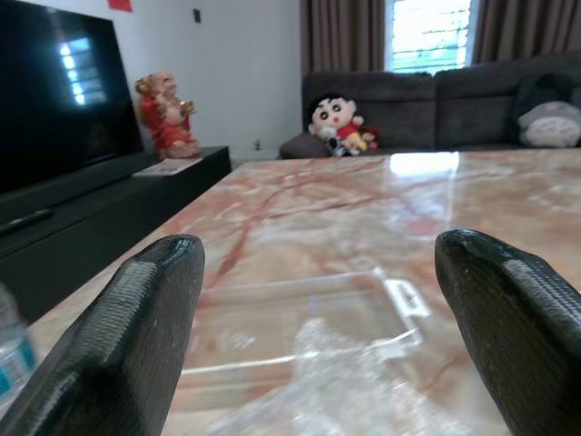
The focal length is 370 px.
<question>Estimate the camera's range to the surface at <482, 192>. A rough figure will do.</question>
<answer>The camera depth at the surface at <482, 192> is 570 mm.</answer>
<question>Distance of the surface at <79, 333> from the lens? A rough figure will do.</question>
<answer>The distance between the camera and the surface at <79, 333> comes out to 59 mm.</answer>
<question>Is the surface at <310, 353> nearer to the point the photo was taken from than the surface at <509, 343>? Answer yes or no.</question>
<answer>No.</answer>
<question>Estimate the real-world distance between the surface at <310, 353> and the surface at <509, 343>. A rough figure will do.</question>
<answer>The distance of the surface at <310, 353> from the surface at <509, 343> is about 217 mm.</answer>
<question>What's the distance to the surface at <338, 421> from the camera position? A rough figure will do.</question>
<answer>The distance between the lens and the surface at <338, 421> is 216 mm.</answer>
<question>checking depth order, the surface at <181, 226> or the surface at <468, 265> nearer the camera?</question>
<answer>Comparing the surface at <181, 226> with the surface at <468, 265>, the nearer to the camera is the surface at <468, 265>.</answer>
